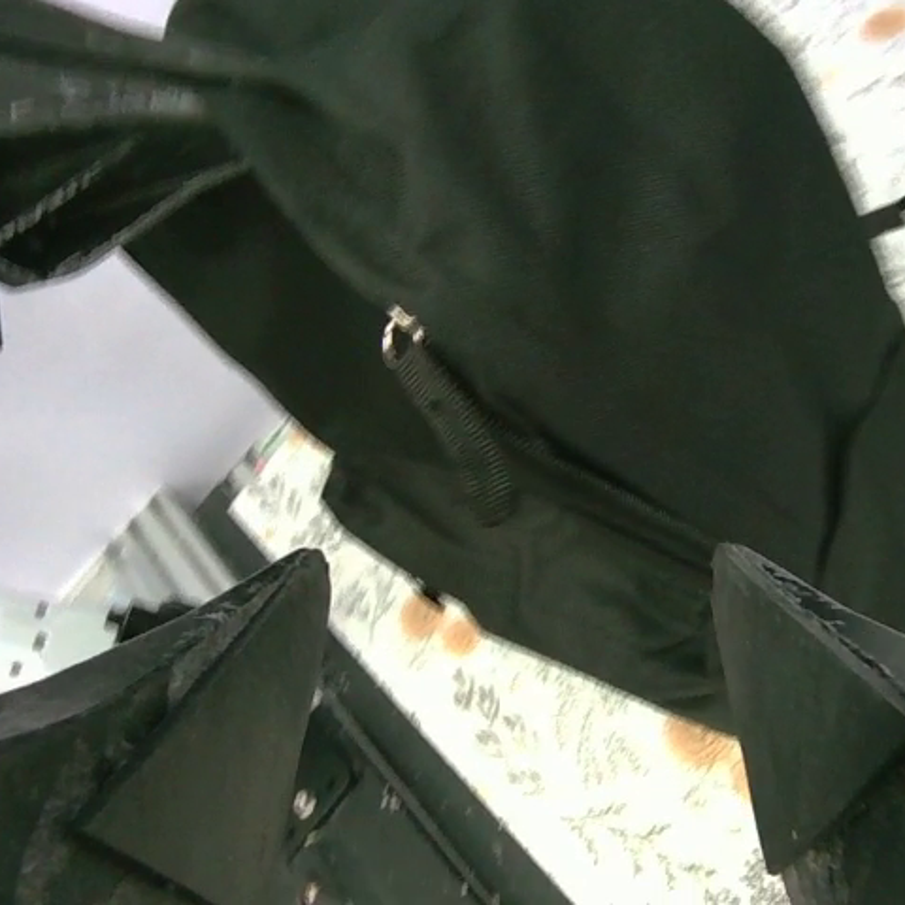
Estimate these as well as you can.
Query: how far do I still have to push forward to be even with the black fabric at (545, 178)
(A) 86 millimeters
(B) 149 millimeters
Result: (A)
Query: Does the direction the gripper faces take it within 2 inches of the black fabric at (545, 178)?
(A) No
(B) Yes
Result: (B)
